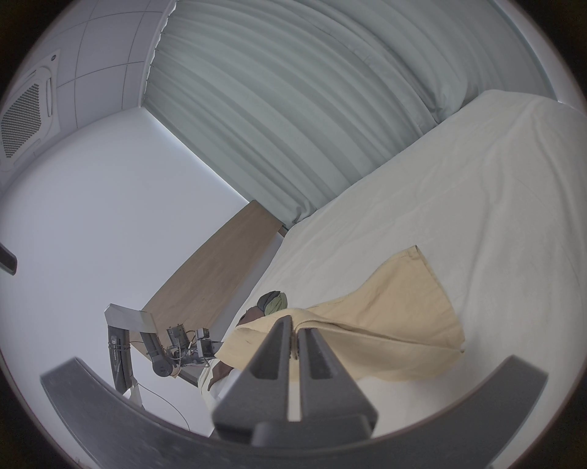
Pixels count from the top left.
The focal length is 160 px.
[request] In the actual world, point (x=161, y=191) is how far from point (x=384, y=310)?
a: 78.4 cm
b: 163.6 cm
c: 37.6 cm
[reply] b
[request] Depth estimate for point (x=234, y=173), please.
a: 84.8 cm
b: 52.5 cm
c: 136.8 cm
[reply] c
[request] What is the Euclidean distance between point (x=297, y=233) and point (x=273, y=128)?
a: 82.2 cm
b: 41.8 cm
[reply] a
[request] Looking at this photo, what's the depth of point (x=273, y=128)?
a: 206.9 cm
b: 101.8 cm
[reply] b
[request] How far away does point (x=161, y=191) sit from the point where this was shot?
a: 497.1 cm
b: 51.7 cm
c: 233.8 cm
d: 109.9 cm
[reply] d
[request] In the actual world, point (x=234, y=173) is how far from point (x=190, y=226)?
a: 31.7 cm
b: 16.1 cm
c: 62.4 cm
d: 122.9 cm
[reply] c
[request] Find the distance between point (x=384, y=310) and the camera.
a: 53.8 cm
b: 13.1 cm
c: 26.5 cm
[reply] c
